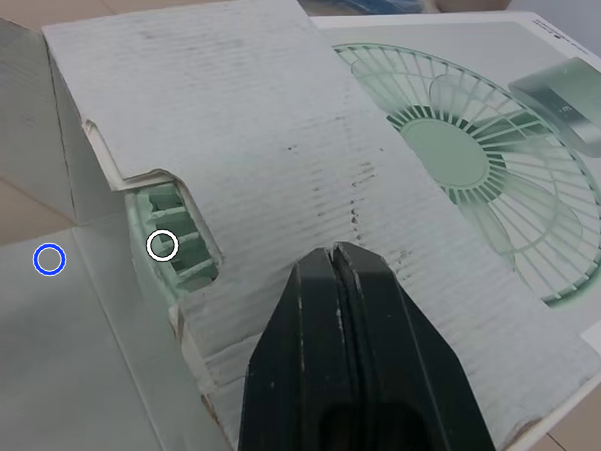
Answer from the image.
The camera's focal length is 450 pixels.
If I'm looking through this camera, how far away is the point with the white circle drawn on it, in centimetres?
10.1 cm.
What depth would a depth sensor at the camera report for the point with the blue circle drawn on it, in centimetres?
16.3 cm.
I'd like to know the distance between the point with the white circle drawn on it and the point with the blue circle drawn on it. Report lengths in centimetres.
8.7 cm.
